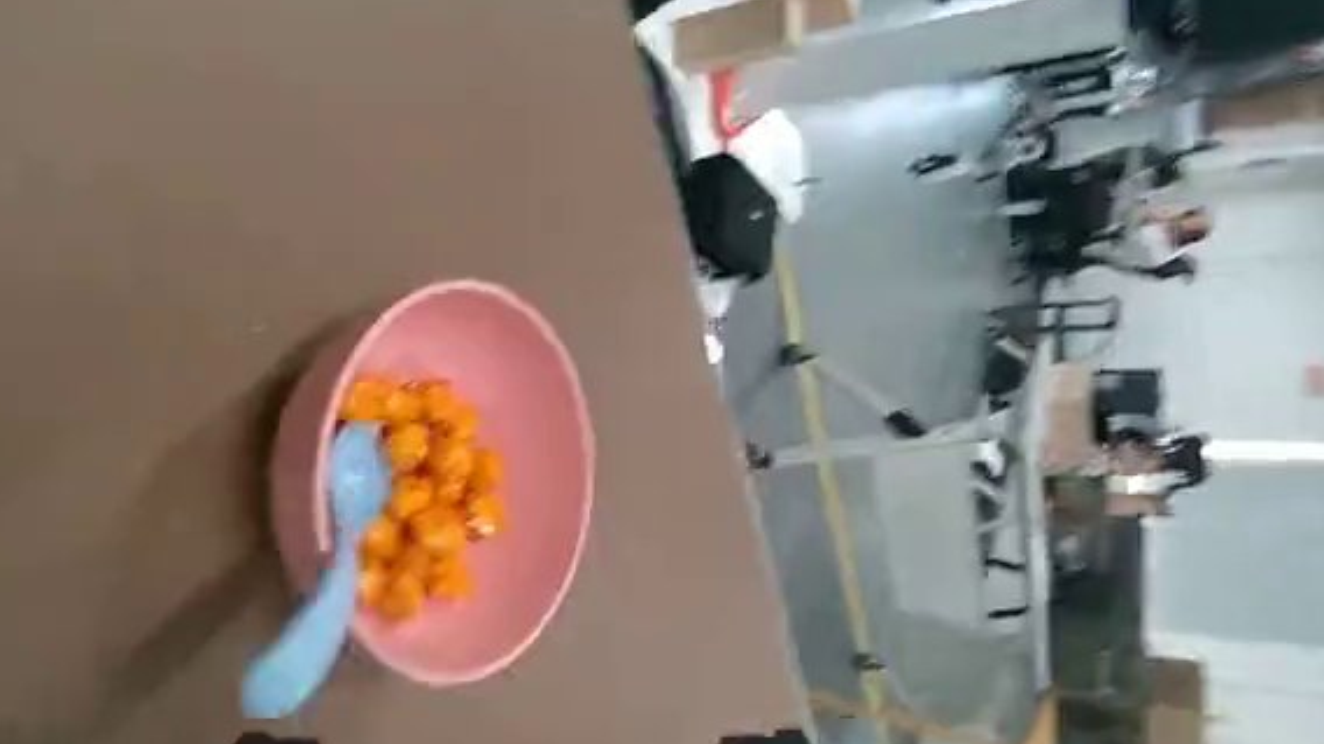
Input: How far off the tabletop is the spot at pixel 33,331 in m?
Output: Roughly 0.000 meters.
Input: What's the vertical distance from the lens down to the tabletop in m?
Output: Roughly 0.252 meters.
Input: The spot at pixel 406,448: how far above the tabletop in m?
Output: Roughly 0.025 meters.
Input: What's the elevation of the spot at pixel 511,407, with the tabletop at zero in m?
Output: Roughly 0.033 meters.
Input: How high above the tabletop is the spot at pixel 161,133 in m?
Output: Roughly 0.000 meters.
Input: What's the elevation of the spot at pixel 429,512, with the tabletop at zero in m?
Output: Roughly 0.024 meters.
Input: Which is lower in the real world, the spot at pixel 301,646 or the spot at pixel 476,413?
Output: The spot at pixel 476,413.
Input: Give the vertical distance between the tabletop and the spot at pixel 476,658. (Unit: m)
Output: Roughly 0.051 meters.
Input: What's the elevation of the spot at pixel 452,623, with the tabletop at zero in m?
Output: Roughly 0.032 meters.
